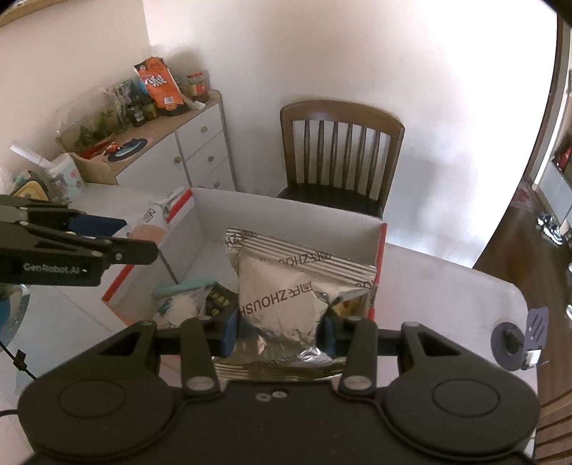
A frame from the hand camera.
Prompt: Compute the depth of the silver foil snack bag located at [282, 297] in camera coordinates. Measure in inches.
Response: 5.0 inches or so.

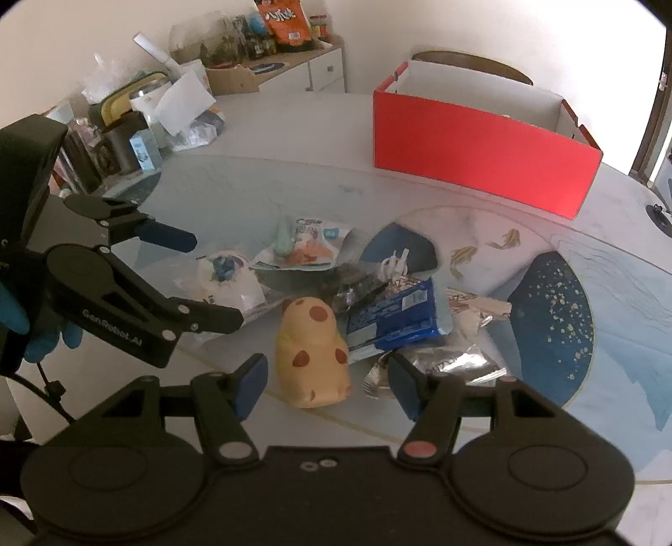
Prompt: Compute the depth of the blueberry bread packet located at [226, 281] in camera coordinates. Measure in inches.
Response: 9.2 inches or so.

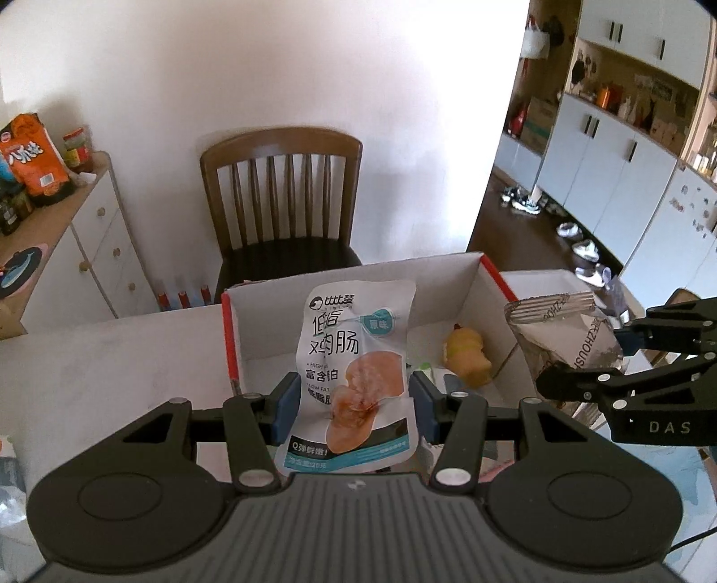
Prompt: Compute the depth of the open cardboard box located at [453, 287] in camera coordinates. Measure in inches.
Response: 15.0 inches or so.

